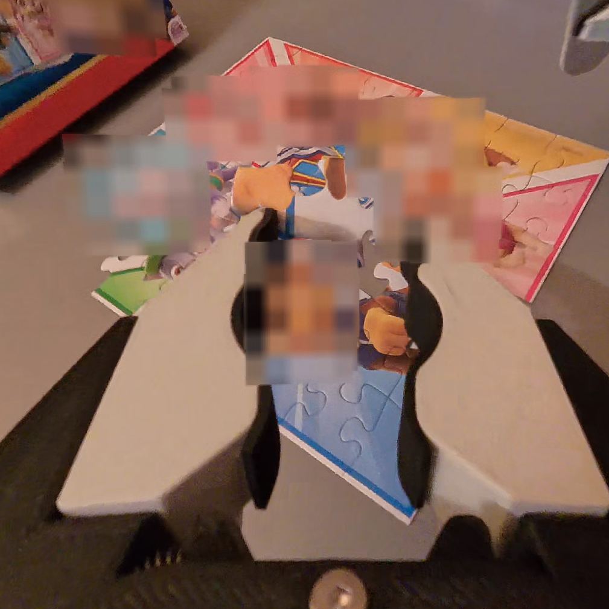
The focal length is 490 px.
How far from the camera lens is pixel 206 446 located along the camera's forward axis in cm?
7.3

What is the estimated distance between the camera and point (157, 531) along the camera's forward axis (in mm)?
66

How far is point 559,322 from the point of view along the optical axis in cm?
21.9

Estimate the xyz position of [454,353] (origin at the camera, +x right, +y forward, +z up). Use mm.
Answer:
(27, 85, -8)

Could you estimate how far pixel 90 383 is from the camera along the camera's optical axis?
0.085 m

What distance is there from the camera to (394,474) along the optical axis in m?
0.202

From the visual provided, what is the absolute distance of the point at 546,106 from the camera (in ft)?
0.944

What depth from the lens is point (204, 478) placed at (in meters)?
0.070

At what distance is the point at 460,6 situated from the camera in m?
0.353

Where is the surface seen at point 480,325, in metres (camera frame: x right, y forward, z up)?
(0.035, 0.091, -0.004)

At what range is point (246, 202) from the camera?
0.149m
